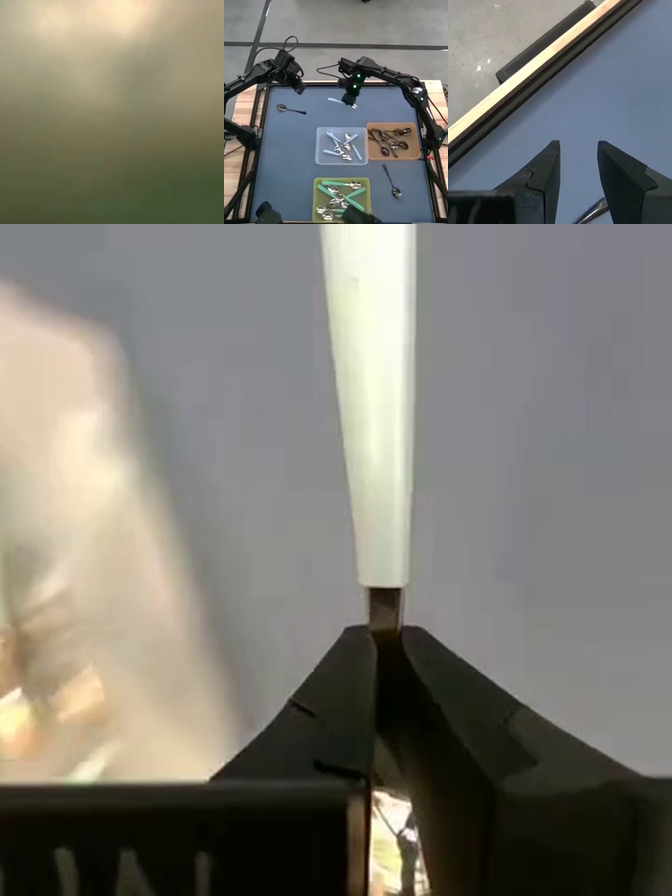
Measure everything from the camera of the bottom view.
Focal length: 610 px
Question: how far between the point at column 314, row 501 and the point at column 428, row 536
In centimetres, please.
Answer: Estimated: 4.4 centimetres.

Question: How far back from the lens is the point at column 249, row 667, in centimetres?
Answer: 24.2 centimetres from the camera.

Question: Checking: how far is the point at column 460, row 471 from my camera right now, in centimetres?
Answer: It's about 19.4 centimetres away.

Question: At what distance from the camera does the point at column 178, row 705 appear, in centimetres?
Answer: About 25.9 centimetres.

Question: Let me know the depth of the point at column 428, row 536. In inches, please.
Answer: Estimated at 8.0 inches.

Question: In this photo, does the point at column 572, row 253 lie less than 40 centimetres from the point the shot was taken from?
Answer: yep

